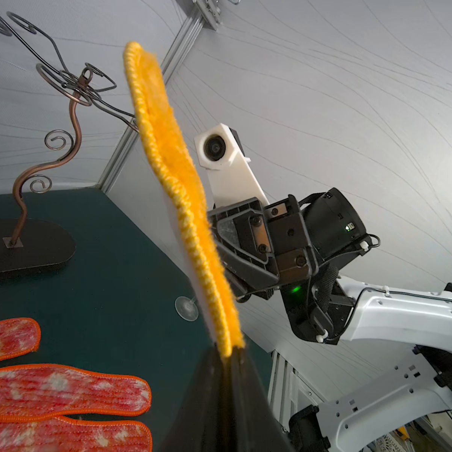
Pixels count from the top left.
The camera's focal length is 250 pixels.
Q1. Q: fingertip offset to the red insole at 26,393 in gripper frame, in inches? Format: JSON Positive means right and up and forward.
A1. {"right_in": -10.1, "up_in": -9.6, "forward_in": 5.2}

